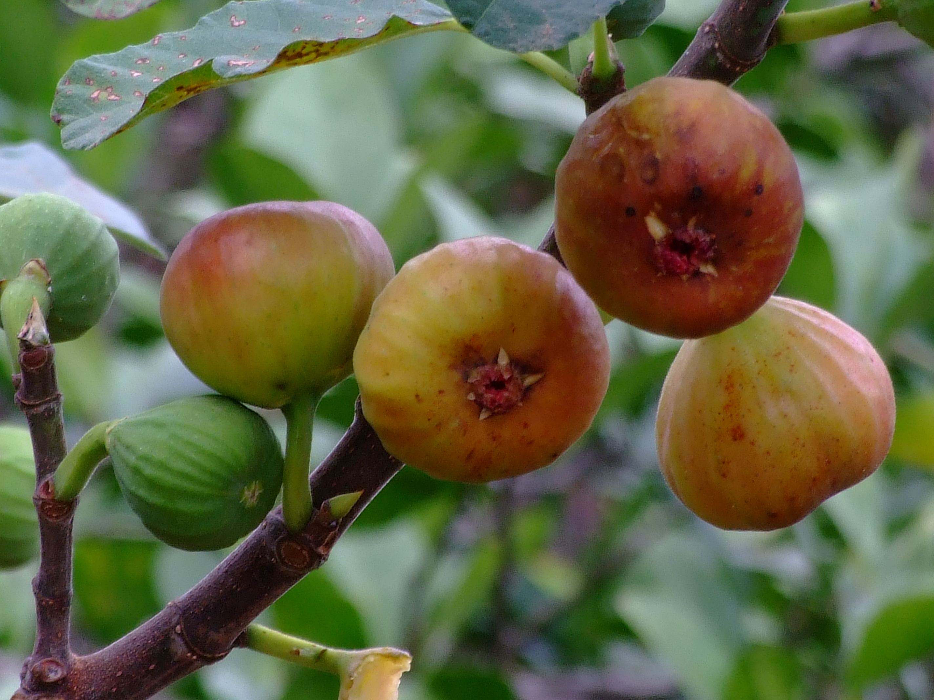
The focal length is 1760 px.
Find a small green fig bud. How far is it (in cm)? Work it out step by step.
Position in the image: (198, 470)
Edge pixels: (108, 450), (280, 487)
Apparent size = sqrt((280 - 108)^2 + (487 - 450)^2) = 176 px
Physical size: about 3.4 cm
Distance from the camera = focal length * physical size / apparent size = 1760 * 3.4 / 176 = 34.0 cm
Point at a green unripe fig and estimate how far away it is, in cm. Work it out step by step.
Position in the image: (274, 299)
Edge pixels: (178, 353), (380, 237)
Apparent size = sqrt((380 - 178)^2 + (353 - 237)^2) = 233 px
Physical size: about 4.6 cm
Distance from the camera = focal length * physical size / apparent size = 1760 * 4.6 / 233 = 34.7 cm
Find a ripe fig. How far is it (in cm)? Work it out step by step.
Position in the image: (678, 206)
Edge pixels: (669, 77), (689, 337)
Apparent size = sqrt((689 - 669)^2 + (337 - 77)^2) = 261 px
Physical size: about 4.6 cm
Distance from the camera = focal length * physical size / apparent size = 1760 * 4.6 / 261 = 31.0 cm
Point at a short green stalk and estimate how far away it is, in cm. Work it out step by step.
Position in the image: (298, 462)
Edge pixels: (294, 531), (301, 397)
Apparent size = sqrt((301 - 294)^2 + (531 - 397)^2) = 134 px
Physical size: about 2.6 cm
Distance from the camera = focal length * physical size / apparent size = 1760 * 2.6 / 134 = 34.1 cm
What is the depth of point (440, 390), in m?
0.327
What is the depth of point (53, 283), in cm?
35.7
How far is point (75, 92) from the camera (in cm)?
33.8
